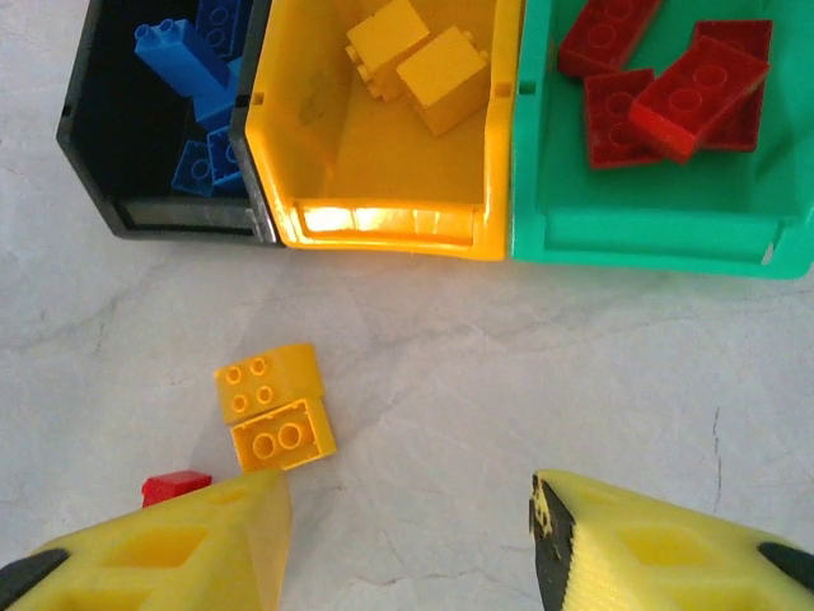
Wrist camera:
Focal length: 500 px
If the yellow bin at (354, 172) were slid to the yellow brick at (445, 79), which way would it move in the image, down or up? -> Up
which way would the blue lego at (193, 172) have to go, left or right, to be in the middle of the frame horizontally? -> Right
On screen, relative to the yellow brick at (445, 79), is the blue lego at (193, 172) up or down? -> Down
Which horizontal direction in the frame leads the yellow bin at (354, 172) to the blue lego at (193, 172)? -> Left
Looking at the image, are the gripper's fingertips to the left or to the right of the yellow brick at (445, 79)? -> Left
Would you say the claw sits to the left of the blue brick at (171, 47)? -> Nope
For the gripper to back away from the blue brick at (171, 47), is the correct image-space direction up or down? -> Down
